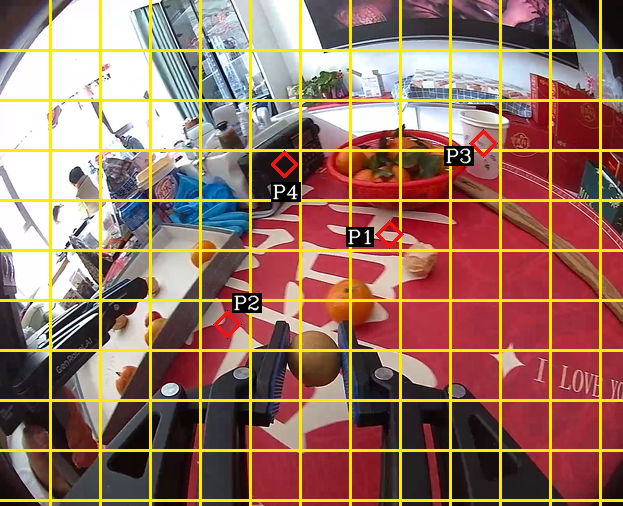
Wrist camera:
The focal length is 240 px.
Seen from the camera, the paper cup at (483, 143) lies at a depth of 21.2 centimetres.
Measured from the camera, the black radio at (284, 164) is 30.9 centimetres away.
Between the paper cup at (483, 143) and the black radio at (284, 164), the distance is 26.7 centimetres.
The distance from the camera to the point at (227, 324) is 21.4 centimetres.
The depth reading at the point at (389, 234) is 23.1 centimetres.
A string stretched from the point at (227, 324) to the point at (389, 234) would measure 18.1 centimetres.
